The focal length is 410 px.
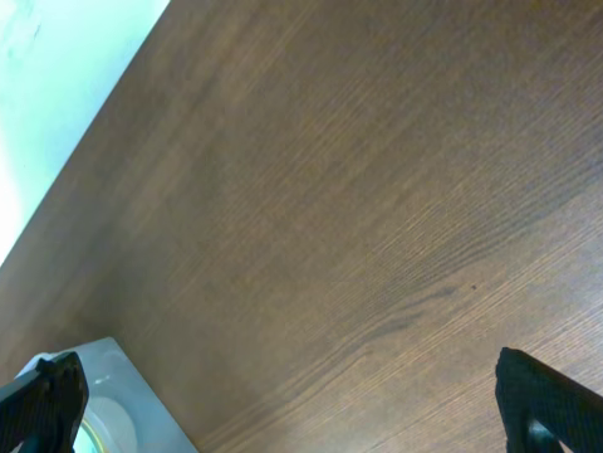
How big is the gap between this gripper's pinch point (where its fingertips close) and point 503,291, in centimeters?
30.5

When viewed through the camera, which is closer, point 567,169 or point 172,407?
point 567,169

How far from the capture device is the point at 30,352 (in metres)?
0.58

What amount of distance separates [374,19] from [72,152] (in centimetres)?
40.8

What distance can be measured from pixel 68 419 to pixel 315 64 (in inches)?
14.49

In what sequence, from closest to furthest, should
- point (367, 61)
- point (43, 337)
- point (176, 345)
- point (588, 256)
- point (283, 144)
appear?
point (588, 256), point (367, 61), point (283, 144), point (176, 345), point (43, 337)

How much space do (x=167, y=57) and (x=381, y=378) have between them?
40.9 centimetres

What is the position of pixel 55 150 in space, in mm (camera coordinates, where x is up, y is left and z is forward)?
(97, 314, 502)

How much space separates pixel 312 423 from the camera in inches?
16.52

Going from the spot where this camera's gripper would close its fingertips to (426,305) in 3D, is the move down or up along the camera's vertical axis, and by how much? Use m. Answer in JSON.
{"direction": "down", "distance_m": 0.036}

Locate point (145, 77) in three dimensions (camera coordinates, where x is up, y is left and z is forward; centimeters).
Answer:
(17.4, 18.3, 46.6)

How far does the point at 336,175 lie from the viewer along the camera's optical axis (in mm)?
391

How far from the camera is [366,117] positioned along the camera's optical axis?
0.38 metres

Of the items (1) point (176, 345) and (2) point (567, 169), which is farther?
(1) point (176, 345)

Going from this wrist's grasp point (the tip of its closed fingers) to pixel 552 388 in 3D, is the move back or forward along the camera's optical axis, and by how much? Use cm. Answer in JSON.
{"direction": "back", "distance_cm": 1.7}

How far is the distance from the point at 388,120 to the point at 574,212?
0.538 feet

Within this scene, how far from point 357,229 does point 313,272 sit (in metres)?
0.06

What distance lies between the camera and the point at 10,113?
1.376 feet

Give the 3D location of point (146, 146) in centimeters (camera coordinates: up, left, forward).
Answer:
(9.4, 18.4, 47.3)

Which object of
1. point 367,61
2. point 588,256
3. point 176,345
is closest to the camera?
point 588,256

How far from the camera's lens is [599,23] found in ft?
1.01

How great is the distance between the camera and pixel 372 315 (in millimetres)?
388

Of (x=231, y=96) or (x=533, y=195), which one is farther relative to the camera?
(x=231, y=96)

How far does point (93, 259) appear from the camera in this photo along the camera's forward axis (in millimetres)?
519

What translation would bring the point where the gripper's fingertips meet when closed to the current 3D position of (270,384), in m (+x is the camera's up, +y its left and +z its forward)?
(-0.134, 0.028, 0.340)

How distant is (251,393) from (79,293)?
10.89 inches

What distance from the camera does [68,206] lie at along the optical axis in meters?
0.53
